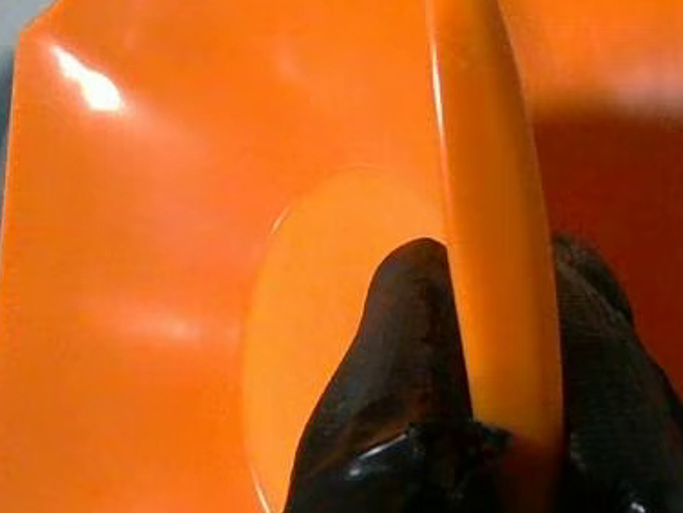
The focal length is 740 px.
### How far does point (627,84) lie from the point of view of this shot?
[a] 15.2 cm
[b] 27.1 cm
a

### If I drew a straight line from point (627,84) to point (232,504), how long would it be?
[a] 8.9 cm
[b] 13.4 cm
b

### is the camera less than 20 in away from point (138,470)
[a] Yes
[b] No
a

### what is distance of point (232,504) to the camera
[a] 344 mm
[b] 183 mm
b

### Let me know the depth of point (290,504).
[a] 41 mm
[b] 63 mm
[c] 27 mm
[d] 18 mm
b

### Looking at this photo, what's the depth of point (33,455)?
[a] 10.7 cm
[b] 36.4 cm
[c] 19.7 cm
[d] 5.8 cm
c

